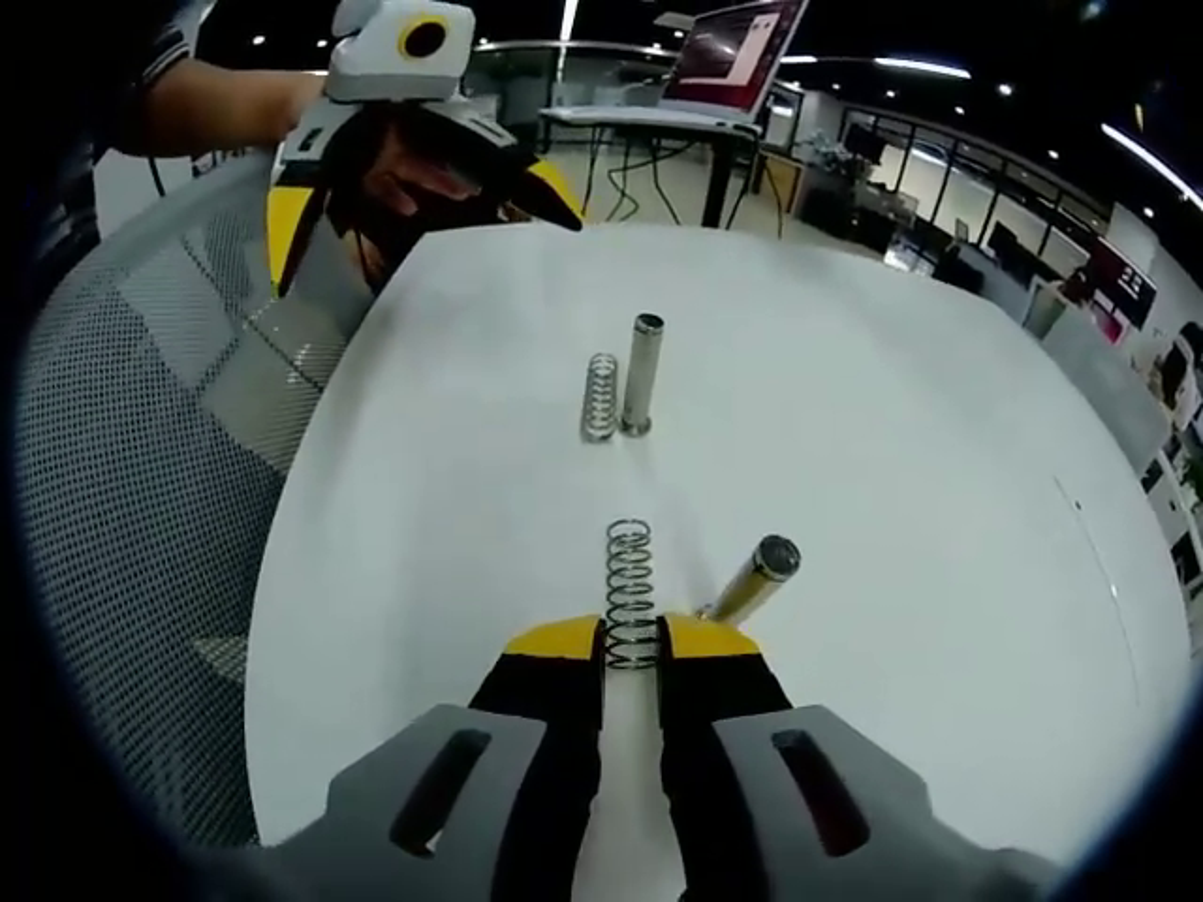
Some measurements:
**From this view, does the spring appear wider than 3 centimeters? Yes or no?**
No.

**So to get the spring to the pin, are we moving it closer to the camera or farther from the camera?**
Closer.

